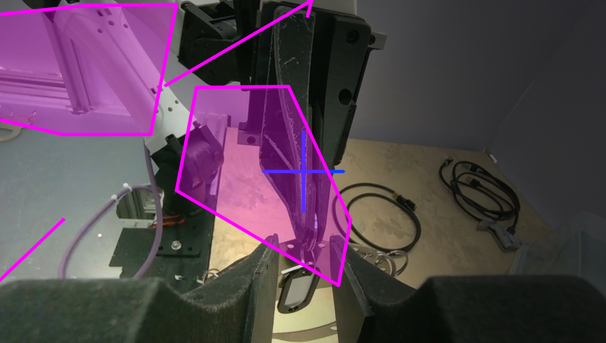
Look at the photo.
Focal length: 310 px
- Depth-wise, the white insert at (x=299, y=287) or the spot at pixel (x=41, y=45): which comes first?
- The white insert at (x=299, y=287) sits closer.
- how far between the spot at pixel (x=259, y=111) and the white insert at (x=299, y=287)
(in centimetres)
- About 11.5 centimetres, straight-line.
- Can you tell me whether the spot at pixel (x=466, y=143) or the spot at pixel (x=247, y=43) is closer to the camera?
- The spot at pixel (x=247, y=43) is closer to the camera.
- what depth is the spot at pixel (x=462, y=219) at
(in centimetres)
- Around 63.9 centimetres.
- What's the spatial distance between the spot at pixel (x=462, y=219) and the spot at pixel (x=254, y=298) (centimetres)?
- The distance is about 65.7 centimetres.
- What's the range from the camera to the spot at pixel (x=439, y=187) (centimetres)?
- Roughly 70.7 centimetres.
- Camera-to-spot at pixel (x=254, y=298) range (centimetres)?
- About 7.4 centimetres.
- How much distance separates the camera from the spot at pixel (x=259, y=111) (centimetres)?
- Roughly 20.8 centimetres from the viewpoint.
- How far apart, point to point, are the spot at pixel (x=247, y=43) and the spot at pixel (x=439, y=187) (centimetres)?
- About 58.0 centimetres.
